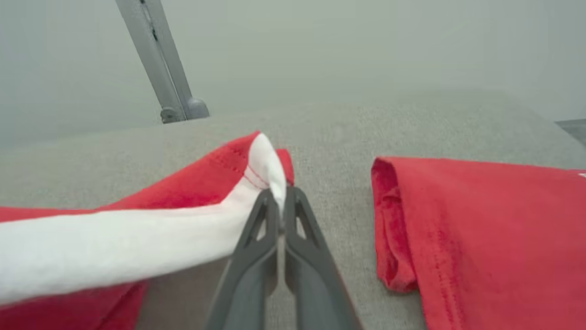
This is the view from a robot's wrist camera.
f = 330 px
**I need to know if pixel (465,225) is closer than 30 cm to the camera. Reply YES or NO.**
YES

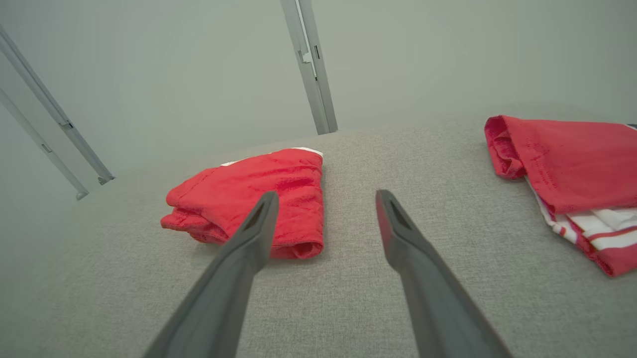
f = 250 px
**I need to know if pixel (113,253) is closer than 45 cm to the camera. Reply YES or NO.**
YES

